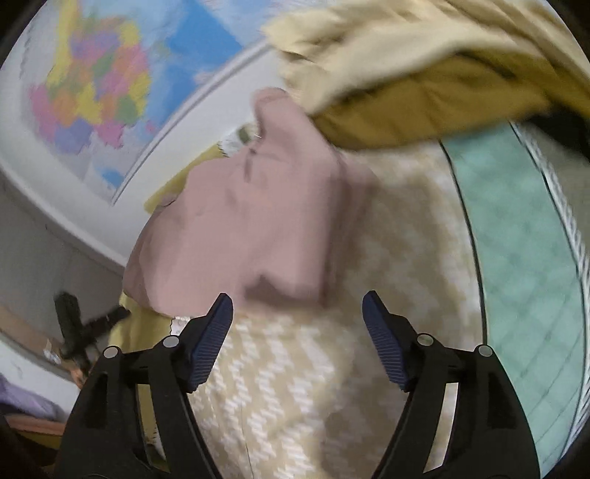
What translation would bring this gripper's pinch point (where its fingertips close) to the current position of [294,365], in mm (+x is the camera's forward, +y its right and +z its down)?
(27, -2, 60)

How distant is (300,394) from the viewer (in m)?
0.141

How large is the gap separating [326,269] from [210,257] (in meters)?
0.121

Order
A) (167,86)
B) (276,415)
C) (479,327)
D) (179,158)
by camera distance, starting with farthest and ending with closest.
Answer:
(179,158)
(167,86)
(276,415)
(479,327)

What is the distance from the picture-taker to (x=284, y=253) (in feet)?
0.576

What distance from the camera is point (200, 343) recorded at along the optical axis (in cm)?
7.5

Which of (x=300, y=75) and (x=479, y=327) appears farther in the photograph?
(x=300, y=75)

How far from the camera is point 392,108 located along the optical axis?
0.162 metres

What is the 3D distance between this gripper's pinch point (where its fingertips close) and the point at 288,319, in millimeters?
59

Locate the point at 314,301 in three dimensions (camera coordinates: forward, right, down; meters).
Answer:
(0.161, 0.014, 0.045)

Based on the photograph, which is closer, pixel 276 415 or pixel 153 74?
pixel 276 415

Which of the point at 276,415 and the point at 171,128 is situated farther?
the point at 171,128

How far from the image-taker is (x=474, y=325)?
0.101 metres

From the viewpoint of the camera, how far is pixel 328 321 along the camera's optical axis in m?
0.161

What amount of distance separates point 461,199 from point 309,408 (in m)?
0.194

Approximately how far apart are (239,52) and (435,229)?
33.1cm

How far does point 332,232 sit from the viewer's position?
0.174 m

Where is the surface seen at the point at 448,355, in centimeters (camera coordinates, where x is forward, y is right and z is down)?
(6.3, 5.7, 4.3)

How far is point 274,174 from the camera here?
0.706 feet

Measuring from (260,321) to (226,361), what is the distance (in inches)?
2.27

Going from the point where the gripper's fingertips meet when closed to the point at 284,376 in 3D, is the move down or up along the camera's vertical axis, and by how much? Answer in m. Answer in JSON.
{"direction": "down", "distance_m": 0.071}

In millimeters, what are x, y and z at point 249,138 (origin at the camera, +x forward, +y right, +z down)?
(382, -84, -186)

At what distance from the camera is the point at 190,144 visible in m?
0.402

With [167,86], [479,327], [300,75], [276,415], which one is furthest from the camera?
[167,86]

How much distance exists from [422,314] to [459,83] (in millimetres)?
186

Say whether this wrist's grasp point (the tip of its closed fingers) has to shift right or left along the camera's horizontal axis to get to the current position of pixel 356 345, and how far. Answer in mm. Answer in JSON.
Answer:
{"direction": "right", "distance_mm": 41}

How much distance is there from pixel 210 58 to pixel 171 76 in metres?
0.085
